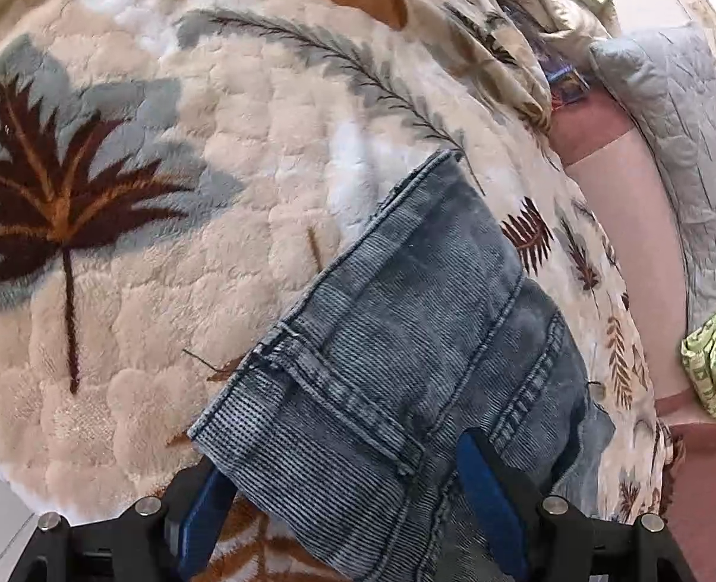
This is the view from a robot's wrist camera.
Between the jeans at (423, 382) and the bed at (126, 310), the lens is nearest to the bed.
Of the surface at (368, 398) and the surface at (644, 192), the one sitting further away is the surface at (644, 192).
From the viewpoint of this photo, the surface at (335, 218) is 6.3in away.
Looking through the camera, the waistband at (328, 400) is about 4.0in away.
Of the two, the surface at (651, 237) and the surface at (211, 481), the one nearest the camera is the surface at (211, 481).
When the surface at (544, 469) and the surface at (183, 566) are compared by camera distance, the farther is the surface at (544, 469).
